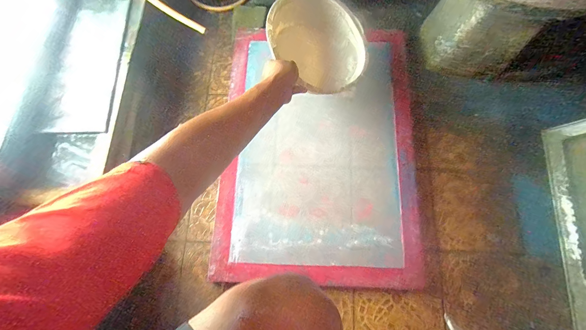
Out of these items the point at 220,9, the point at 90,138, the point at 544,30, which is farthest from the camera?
the point at 220,9

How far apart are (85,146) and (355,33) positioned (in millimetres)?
646

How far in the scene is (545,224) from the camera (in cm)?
63.5

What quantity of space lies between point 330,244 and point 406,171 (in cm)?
26.1

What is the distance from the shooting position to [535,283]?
1.986 ft

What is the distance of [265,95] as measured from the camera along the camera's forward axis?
428mm

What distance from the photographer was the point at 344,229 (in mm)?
633

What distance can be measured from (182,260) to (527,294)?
78.3cm

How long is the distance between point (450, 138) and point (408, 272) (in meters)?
0.37

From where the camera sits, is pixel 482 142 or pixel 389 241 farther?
pixel 482 142

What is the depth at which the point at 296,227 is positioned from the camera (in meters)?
0.64

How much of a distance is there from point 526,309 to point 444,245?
20.4cm

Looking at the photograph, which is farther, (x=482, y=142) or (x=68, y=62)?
(x=482, y=142)

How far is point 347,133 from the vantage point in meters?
0.72

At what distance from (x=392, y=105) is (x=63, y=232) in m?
0.71

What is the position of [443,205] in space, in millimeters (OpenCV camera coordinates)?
(374, 100, 671)

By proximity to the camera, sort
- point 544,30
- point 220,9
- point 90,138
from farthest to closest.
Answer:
point 220,9 > point 544,30 > point 90,138

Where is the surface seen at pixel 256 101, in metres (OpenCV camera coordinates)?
(-0.055, -0.096, 0.413)

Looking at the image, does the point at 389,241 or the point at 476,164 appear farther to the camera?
the point at 476,164

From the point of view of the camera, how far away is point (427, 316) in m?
0.59

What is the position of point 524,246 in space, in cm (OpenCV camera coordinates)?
(53.9, 18.9, 63.1)

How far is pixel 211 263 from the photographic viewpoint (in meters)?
0.61

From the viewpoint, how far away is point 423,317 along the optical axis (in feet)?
1.94
